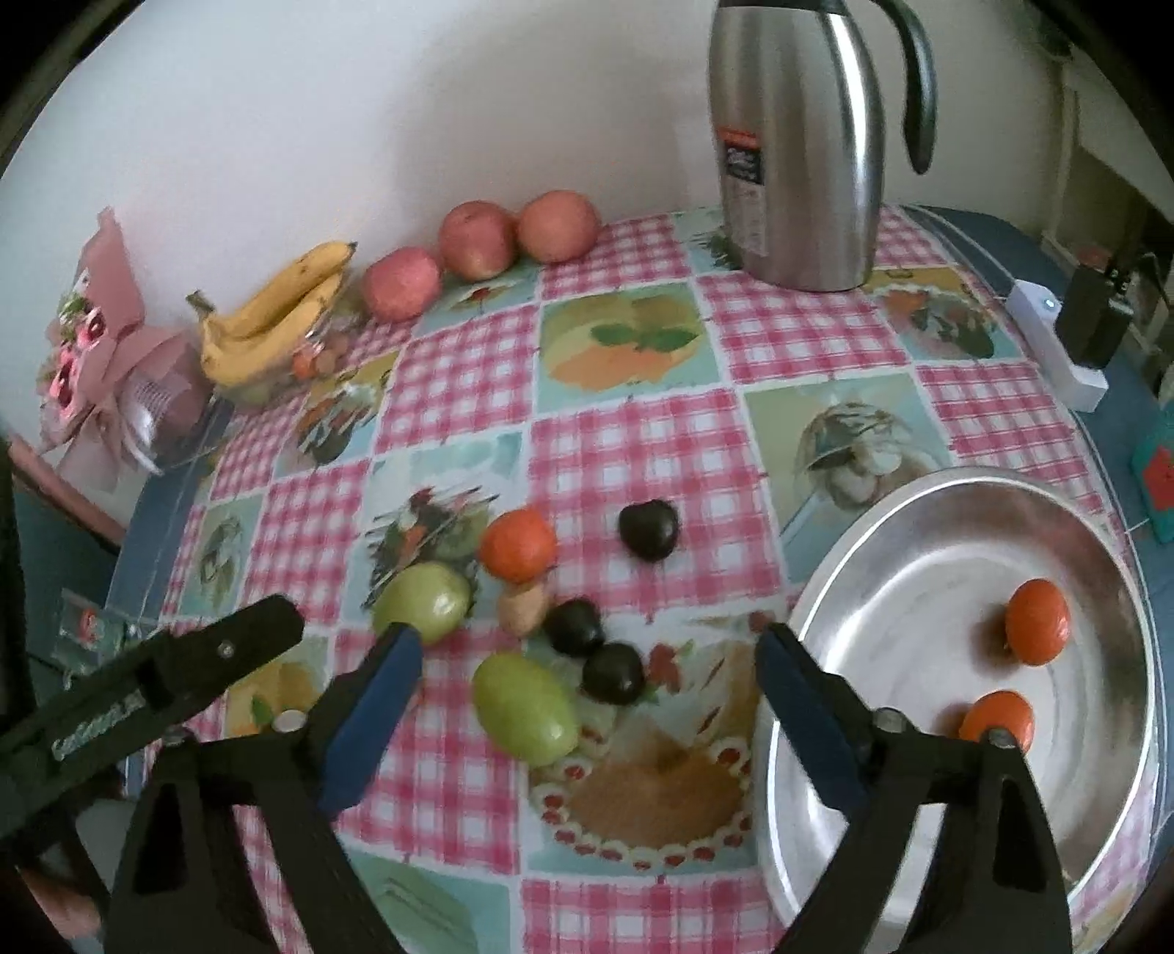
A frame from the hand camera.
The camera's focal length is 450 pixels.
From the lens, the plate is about 162 mm away.
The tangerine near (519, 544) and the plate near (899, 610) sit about 176 mm from each other.
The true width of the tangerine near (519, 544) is 36 mm.
